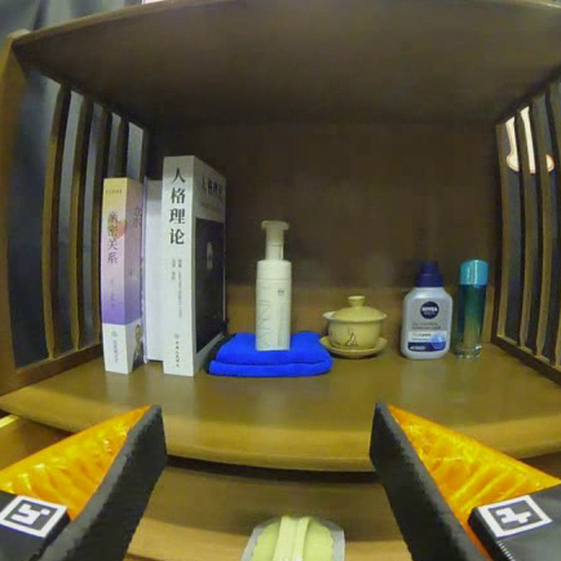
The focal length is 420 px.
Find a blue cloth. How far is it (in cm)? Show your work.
Location: (242, 361)
Endpoints: (213, 355), (328, 353)
Apparent span = sqrt((328 - 213)^2 + (355 - 353)^2) = 115 px
Real span ≈ 12.5 cm
Depth = focal length * real span / apparent span = 420 * 12.5 / 115 = 45.7 cm
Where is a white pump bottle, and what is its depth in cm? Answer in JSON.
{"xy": [270, 268], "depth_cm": 50.6}
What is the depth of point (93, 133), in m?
0.475
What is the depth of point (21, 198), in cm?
86.6
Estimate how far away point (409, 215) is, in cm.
59.4
